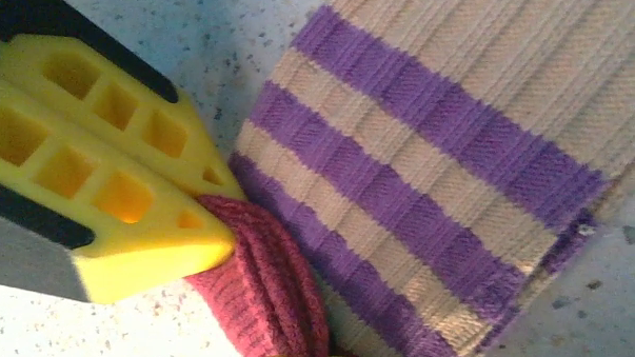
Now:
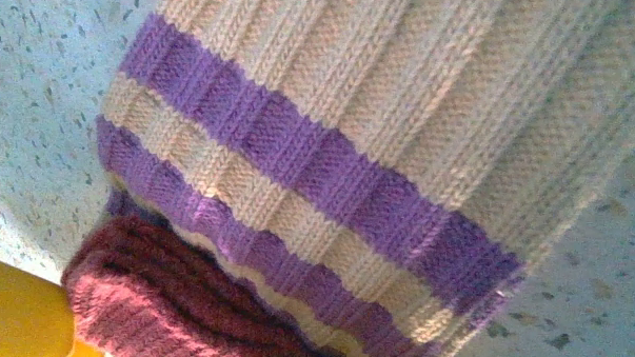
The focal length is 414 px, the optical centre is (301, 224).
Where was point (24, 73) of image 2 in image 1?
[187, 22]
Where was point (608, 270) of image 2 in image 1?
out of view
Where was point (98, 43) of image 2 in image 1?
out of view
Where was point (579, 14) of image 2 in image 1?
out of view
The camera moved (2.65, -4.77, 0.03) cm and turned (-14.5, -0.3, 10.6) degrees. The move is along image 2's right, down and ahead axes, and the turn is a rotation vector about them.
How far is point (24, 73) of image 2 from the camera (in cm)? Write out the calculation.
In image 1: (187, 22)
Lens distortion: small
Corrected for the turn = (187, 22) rotated by (14.5, 0.3, -10.6) degrees = (118, -97)
Disparity in y = -97 - 73 = -170 px
Pixels from centre = -97 - 224 = -321 px
Depth = (focal length × move down - pixels from centre × move ahead) / disparity = (414 × (-4.77) - (-321) × 0.03) / (-170) = (-1974.78 - (-9.63)) / (-170) = -1965.15 / (-170) = 11.6 cm
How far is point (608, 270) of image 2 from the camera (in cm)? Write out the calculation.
In image 1: out of view, so can't triangulate
Depth by eye ≈ 6.2 cm
